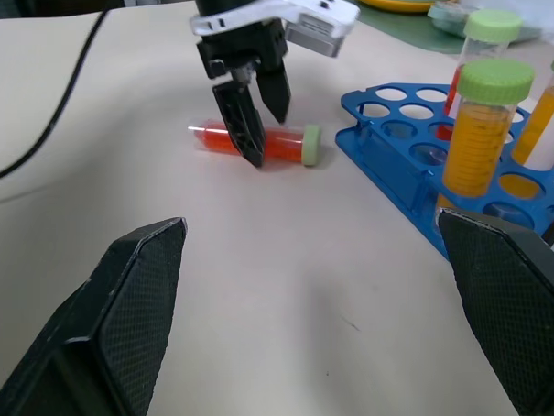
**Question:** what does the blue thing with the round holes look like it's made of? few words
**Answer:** plastic

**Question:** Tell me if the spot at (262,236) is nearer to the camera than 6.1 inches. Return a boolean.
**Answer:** false

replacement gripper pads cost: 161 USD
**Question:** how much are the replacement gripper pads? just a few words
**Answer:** 161 USD

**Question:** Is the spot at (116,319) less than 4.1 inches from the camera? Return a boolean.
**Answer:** true

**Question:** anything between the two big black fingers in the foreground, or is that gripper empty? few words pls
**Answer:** empty, not holding anything

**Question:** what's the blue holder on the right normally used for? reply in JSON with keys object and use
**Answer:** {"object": "blue rack", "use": "holding tubes upright"}

